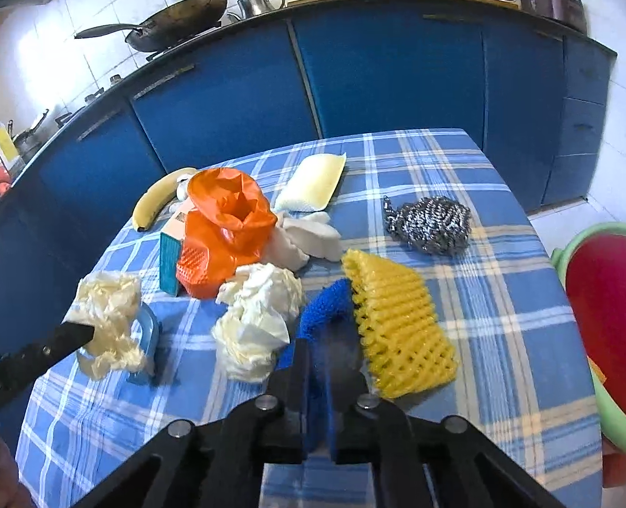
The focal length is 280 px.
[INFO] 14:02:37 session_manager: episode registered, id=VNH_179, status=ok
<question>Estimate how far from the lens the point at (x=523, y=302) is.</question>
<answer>Relative to the camera, the point at (x=523, y=302) sits at a depth of 14.8 centimetres.</answer>
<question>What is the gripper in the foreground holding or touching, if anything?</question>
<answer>Apparently a blue mesh-like item</answer>
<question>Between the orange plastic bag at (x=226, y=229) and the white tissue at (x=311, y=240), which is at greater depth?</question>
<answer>Checking the orange plastic bag at (x=226, y=229) against the white tissue at (x=311, y=240), the farther from the camera turns out to be the white tissue.</answer>
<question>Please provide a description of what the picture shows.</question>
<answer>A black gripper reaches over a table with a blue plaid cloth, on which lie a banana, an orange plastic bag, crumpled white material, a metal scourer and yellow foam netting, with blue kitchen cabinets behind.</answer>
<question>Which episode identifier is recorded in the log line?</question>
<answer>VNH_179</answer>
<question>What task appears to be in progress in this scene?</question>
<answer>Clearing items from a table</answer>
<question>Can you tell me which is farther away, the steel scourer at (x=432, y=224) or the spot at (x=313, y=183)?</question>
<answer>Seen from the camera, of the steel scourer at (x=432, y=224) and the spot at (x=313, y=183) the further one is the spot at (x=313, y=183).</answer>
